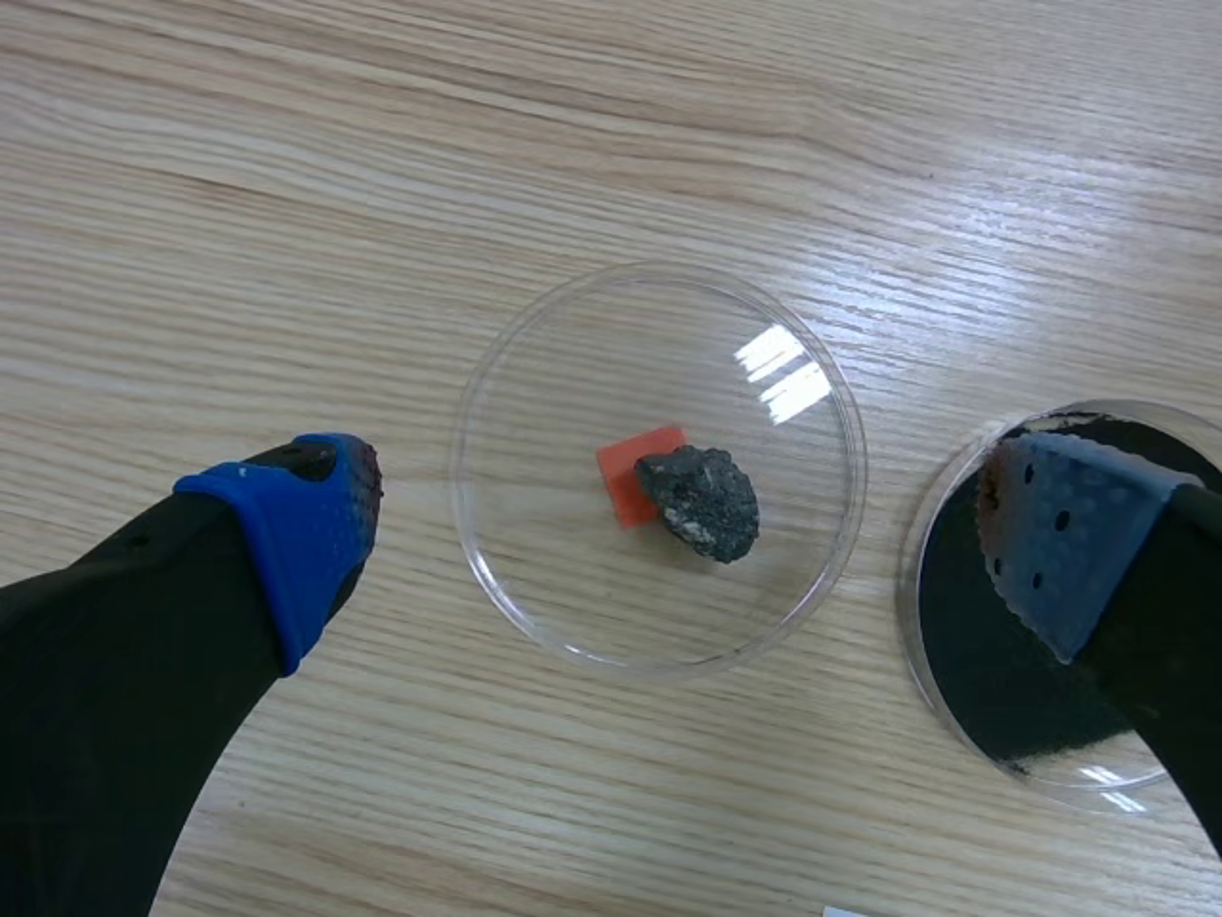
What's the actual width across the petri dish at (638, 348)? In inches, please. approx. 3.9 inches
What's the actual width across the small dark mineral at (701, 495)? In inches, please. approx. 0.8 inches
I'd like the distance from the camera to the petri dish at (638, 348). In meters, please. approx. 0.183 meters
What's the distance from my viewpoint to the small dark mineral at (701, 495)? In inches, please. approx. 6.4 inches
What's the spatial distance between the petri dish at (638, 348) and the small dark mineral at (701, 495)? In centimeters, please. approx. 4.3 centimeters
